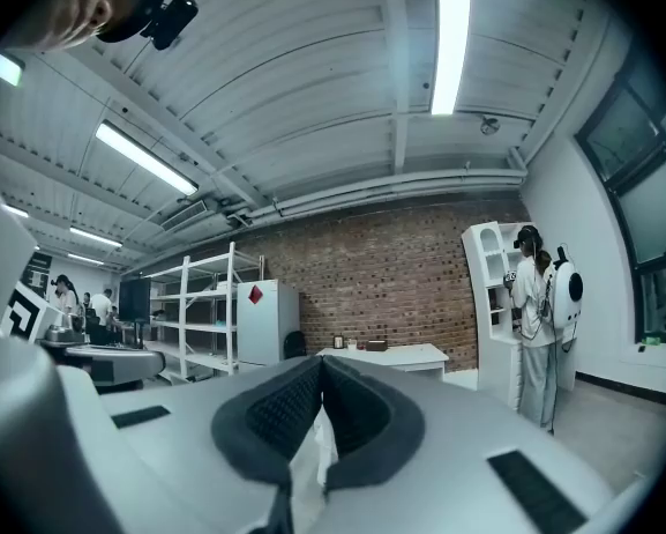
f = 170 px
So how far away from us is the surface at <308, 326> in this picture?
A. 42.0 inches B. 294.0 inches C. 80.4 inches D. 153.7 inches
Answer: C.
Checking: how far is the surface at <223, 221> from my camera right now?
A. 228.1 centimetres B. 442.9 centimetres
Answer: A.
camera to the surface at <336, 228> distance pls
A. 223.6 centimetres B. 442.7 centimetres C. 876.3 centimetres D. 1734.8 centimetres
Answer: A.
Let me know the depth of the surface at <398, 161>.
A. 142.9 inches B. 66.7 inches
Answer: B.
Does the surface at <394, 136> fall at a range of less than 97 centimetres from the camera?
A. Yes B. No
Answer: B.
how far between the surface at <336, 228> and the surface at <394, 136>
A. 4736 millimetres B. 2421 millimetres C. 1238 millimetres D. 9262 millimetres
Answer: C.
